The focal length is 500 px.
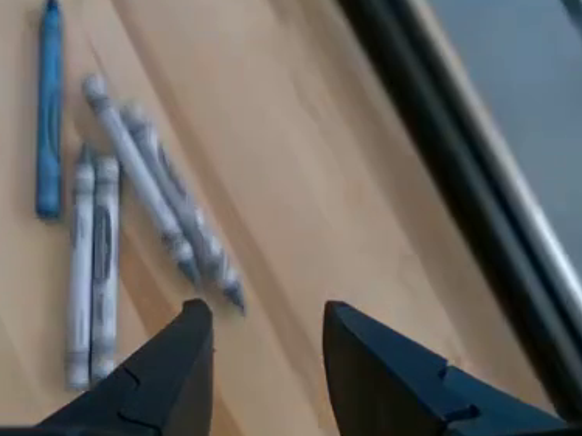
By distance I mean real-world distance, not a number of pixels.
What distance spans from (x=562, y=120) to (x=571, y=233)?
0.320 metres

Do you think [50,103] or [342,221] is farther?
[342,221]

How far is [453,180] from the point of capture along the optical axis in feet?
0.754

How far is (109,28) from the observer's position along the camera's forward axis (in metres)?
0.202

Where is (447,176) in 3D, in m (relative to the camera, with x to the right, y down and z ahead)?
(0.067, -0.018, 0.231)

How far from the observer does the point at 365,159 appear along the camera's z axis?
22.6cm

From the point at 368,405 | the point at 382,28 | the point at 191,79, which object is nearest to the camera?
the point at 368,405

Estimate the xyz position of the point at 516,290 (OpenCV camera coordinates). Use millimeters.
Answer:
(94, 31, 225)

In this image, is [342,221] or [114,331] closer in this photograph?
[114,331]

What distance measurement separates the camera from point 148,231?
0.189m

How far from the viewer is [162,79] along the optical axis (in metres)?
0.205

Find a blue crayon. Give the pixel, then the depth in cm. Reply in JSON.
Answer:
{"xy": [48, 104], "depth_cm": 18.4}

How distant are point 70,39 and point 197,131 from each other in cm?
6.3

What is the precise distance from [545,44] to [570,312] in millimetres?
1544

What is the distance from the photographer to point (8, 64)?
0.186 meters

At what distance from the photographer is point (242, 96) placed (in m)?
0.215

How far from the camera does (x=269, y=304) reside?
19.8 centimetres

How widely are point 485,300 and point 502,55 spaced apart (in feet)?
4.698
